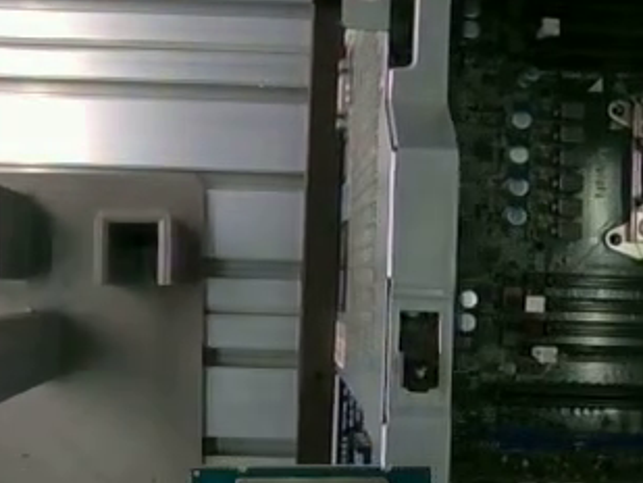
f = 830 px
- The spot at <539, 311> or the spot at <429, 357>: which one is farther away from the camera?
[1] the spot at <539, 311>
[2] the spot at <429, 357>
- [1]
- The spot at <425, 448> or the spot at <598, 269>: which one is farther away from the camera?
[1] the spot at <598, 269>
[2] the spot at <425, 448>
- [1]
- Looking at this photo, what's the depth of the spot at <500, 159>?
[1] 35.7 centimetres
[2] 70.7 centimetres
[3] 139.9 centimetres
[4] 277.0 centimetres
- [1]
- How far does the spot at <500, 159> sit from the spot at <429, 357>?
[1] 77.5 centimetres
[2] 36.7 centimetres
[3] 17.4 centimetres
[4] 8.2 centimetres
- [3]
